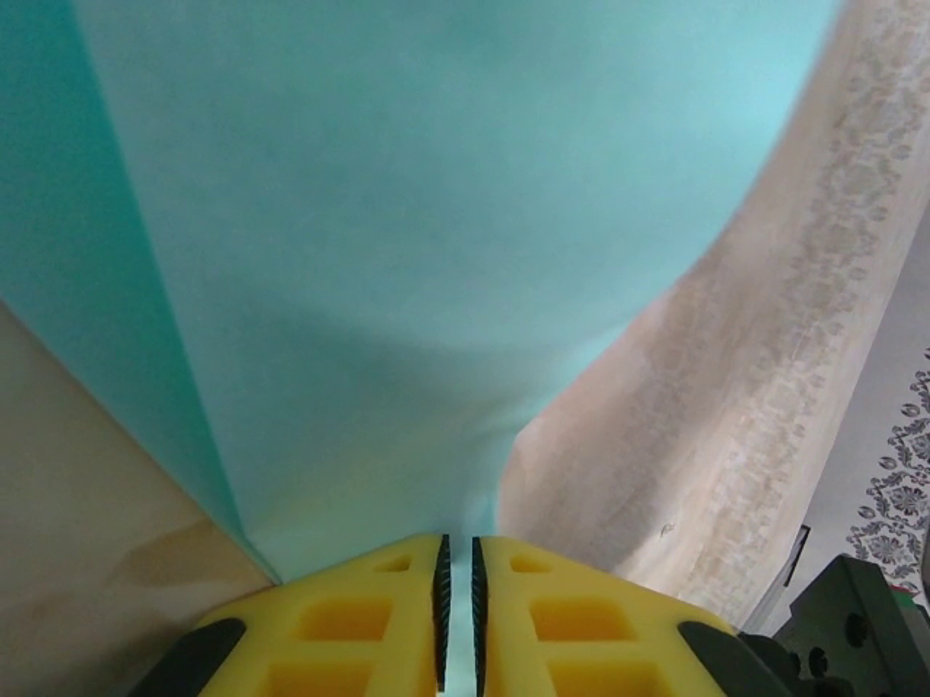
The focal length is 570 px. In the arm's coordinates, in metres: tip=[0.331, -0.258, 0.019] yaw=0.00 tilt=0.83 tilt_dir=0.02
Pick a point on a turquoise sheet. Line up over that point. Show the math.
Turquoise sheet: pixel (327, 238)
Going straight down, the gripper lands at: (439, 547)
Error right in the picture ≈ -0.016 m
Error up in the picture ≈ 0.055 m
Picture right, in the arm's axes = (cos(yaw), sin(yaw)) = (cos(0.00), sin(0.00)) = (1.000, 0.000)
Picture up, in the arm's axes = (-sin(yaw), cos(yaw)) = (0.000, 1.000)
Move = error right × picture right + error up × picture up = -0.016 × (1.000, 0.000) + 0.055 × (0.000, 1.000) = (-0.016, 0.055) m
Goal = tip + move = (0.331, -0.258) + (-0.016, 0.055) = (0.315, -0.203) m
Distance to move = √((-0.016)² + 0.055²) = 0.057 m
Already lined up (within 0.02 m)? 0.057 ≥ 0.02, so no
